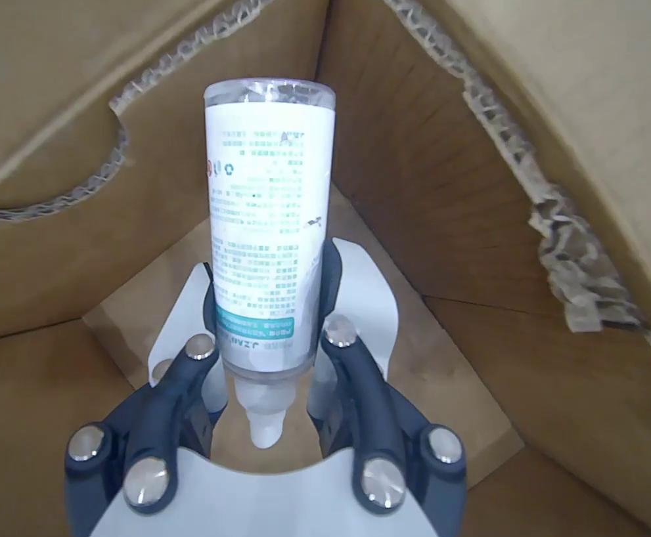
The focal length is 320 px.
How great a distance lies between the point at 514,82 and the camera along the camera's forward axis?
8.0 cm

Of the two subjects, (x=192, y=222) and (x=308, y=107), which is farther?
(x=192, y=222)

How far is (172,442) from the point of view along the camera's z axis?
6.3 centimetres

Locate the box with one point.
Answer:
(427,201)

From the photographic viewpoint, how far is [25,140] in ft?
0.260

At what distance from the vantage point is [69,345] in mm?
199

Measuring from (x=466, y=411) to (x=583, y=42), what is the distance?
0.245 meters

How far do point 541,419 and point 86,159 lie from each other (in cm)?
26.7

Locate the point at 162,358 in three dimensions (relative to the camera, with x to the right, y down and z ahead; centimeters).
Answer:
(-4.6, 2.6, 8.4)

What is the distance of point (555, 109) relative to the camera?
0.079 meters

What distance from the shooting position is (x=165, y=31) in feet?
0.270

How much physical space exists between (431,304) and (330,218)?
0.096 meters

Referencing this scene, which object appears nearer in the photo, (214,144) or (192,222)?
(214,144)

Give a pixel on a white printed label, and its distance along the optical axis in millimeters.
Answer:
(263, 213), 87 millimeters

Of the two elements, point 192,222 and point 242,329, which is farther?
point 192,222

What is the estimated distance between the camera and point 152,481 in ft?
0.183

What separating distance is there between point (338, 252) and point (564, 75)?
2.93 inches

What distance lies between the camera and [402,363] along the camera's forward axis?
0.818 ft

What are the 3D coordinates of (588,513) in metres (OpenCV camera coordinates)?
(0.145, 0.135, 0.185)
